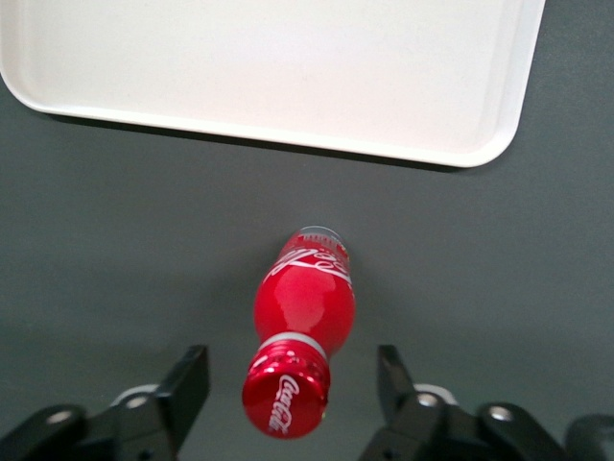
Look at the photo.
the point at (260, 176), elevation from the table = 0.0 cm.
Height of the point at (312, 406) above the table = 18.2 cm.
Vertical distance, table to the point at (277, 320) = 13.9 cm.
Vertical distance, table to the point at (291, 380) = 18.2 cm.
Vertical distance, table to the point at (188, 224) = 0.0 cm.
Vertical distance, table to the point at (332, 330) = 13.6 cm.
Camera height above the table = 28.8 cm.
